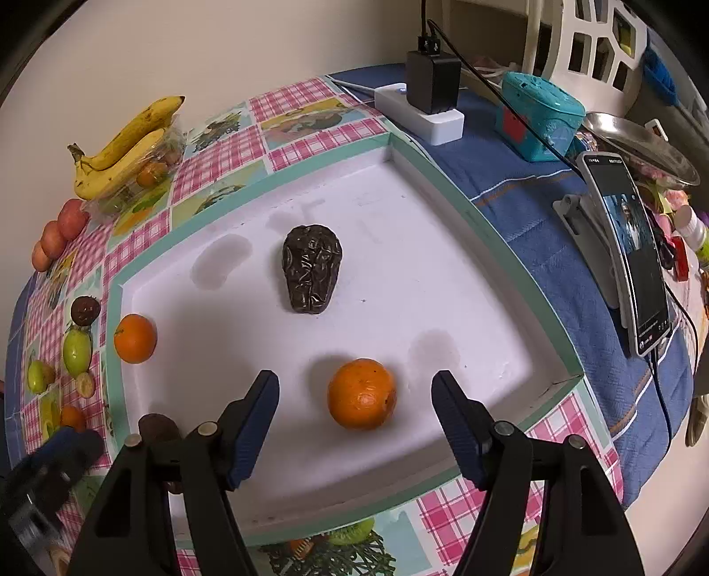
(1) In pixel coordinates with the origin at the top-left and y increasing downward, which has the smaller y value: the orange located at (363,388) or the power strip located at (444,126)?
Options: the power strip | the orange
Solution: the power strip
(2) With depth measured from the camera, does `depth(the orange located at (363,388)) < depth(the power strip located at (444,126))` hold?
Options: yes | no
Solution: yes
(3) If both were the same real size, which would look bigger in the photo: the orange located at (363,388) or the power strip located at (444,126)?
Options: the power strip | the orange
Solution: the orange
